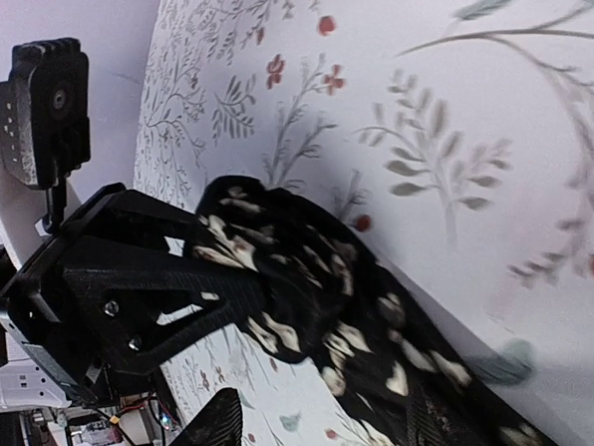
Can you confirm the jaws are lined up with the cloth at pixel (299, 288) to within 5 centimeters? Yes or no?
Yes
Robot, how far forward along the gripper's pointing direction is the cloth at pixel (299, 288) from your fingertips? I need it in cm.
2.2 centimeters more.
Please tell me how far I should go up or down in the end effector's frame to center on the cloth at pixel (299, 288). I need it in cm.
Move 2.6 centimeters up.
